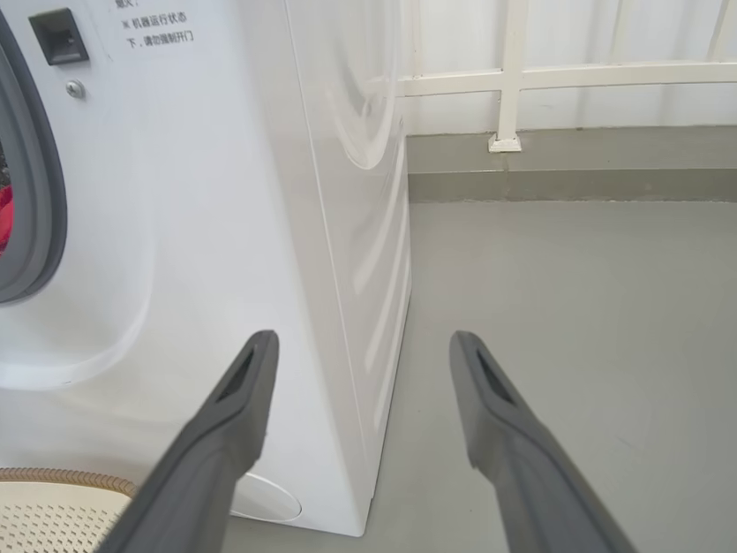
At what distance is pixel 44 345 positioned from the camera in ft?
1.04

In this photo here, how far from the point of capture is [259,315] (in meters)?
0.23

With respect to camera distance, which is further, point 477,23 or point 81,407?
point 477,23

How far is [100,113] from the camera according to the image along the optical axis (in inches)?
7.52

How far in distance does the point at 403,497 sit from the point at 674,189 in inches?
31.30

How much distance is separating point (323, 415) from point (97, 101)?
0.21 metres

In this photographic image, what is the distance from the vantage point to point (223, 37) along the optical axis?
0.479 feet

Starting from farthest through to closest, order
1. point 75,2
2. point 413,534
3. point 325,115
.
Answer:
point 413,534 → point 325,115 → point 75,2

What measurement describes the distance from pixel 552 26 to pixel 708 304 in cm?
60.4

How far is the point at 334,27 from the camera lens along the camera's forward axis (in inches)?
9.18

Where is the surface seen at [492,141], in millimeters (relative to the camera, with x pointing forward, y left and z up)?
(936, -265, 293)

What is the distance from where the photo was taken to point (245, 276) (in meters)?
0.21

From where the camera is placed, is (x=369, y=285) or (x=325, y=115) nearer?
(x=325, y=115)

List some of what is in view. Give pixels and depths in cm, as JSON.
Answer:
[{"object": "washing machine", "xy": [210, 220], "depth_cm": 19.5}]

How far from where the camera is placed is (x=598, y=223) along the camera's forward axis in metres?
0.80

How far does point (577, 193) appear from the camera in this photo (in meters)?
0.87

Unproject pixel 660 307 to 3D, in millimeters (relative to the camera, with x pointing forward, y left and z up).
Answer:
(627, -417, -44)

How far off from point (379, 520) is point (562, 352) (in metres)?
0.32
